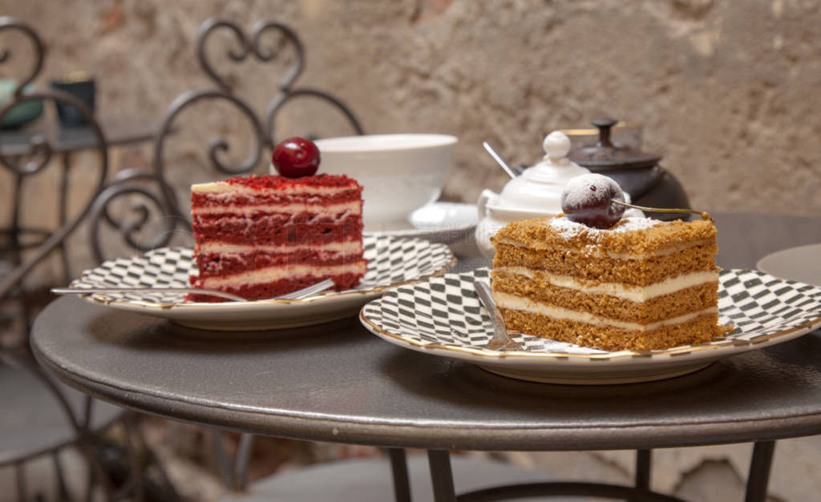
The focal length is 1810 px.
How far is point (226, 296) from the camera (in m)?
0.98
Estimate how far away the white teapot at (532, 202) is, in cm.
103.1
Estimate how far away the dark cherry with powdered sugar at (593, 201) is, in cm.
90.7
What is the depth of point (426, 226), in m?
1.18
